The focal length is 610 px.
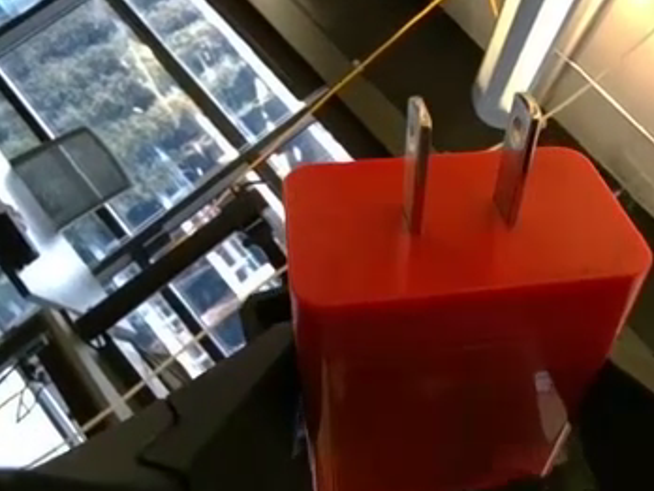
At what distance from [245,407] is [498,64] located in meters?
2.113

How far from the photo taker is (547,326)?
78mm

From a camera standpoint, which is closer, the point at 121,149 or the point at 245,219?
the point at 245,219

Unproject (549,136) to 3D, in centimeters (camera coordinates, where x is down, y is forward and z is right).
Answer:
(-63.9, 346.9, 131.1)

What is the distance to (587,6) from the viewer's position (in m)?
2.738

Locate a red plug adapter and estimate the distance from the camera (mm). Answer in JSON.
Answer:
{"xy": [457, 326], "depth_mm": 76}

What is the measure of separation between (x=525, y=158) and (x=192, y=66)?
152.21 inches

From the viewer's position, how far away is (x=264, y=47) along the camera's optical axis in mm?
3673

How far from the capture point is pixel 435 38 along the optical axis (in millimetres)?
3512

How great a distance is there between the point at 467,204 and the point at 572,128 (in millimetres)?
3616

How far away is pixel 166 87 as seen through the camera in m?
3.680

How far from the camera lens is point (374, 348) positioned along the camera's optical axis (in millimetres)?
77

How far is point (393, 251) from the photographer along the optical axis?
7.7 cm

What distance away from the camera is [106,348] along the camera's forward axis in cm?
108.9

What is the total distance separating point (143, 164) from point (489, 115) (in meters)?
2.108

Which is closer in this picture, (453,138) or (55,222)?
(55,222)

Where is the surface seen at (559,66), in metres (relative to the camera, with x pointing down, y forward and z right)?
(-0.951, 3.141, 1.240)

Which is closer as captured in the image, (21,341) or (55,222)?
(21,341)
